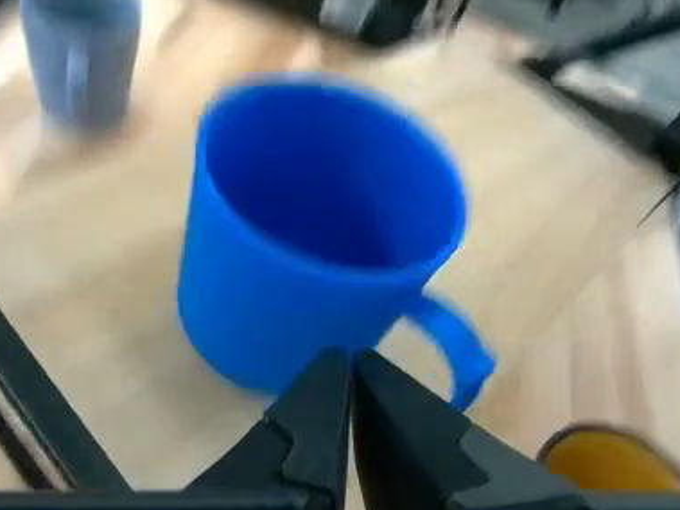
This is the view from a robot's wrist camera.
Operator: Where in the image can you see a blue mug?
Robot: 320,228
